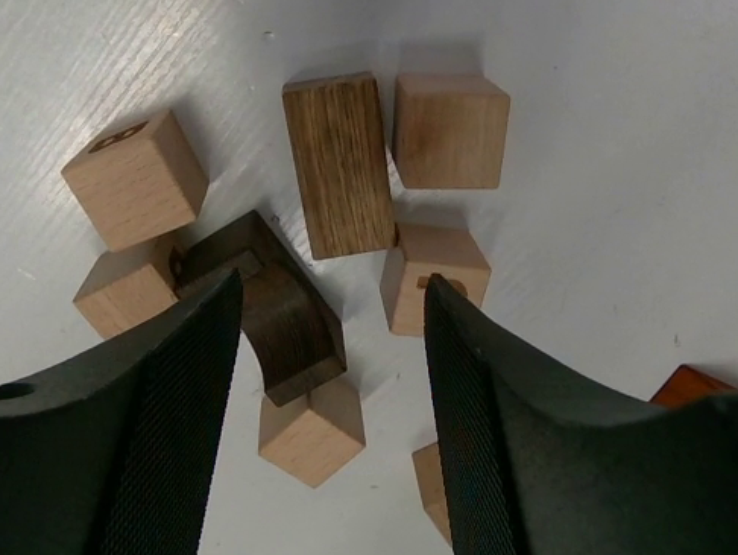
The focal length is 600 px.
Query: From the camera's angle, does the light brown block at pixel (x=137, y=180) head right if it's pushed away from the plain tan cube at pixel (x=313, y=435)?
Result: No
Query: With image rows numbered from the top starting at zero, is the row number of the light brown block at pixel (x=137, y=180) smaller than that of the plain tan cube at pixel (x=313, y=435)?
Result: Yes
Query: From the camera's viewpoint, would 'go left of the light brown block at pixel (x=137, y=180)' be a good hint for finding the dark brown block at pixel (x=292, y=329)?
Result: No
